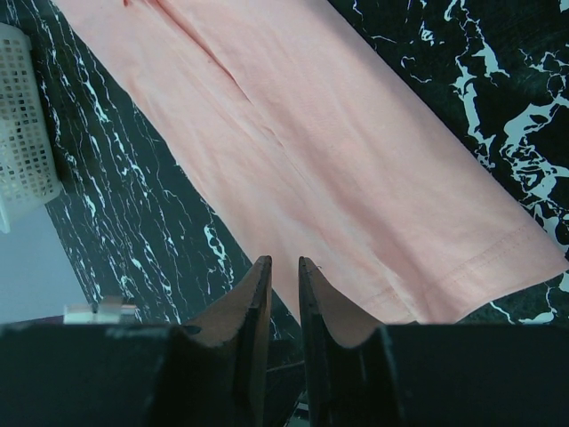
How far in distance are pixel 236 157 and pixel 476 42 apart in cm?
21.1

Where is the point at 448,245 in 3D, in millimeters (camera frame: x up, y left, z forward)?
(-19, -106, 229)

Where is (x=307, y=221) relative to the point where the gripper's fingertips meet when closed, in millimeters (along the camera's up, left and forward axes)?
(16, -18, 153)

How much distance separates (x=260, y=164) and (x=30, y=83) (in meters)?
0.473

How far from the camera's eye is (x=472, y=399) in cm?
3.0

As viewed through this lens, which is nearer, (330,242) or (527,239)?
(527,239)

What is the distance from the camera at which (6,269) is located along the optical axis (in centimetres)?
71.3

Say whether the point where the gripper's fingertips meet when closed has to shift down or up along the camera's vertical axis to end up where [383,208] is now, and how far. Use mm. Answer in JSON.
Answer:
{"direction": "up", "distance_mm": 26}

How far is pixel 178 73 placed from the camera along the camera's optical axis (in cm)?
34.2

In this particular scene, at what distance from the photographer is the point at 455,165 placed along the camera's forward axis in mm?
213

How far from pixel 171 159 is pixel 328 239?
0.710ft

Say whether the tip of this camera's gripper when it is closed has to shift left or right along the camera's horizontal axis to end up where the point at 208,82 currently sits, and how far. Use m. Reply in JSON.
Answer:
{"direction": "left", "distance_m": 0.071}

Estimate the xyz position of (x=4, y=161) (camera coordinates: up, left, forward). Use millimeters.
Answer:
(86, 437, 529)

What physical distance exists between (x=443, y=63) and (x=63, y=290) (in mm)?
866

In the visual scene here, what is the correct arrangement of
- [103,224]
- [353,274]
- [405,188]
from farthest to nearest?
1. [103,224]
2. [353,274]
3. [405,188]

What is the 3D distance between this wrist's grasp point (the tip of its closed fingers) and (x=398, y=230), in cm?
12.9

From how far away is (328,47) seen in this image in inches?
9.41

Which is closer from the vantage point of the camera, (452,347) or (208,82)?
(452,347)

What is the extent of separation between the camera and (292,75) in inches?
10.39

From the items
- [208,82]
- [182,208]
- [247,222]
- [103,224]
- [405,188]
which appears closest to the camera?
[405,188]

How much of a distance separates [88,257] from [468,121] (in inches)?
27.37

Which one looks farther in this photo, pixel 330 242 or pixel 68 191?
pixel 68 191

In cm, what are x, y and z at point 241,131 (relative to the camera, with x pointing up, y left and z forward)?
(7.8, 4.2, 31.4)

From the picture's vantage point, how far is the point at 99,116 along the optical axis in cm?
47.2

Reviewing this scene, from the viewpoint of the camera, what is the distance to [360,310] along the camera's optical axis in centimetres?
8.6

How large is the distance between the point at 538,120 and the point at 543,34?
4.1 cm

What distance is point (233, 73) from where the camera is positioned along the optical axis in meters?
0.296
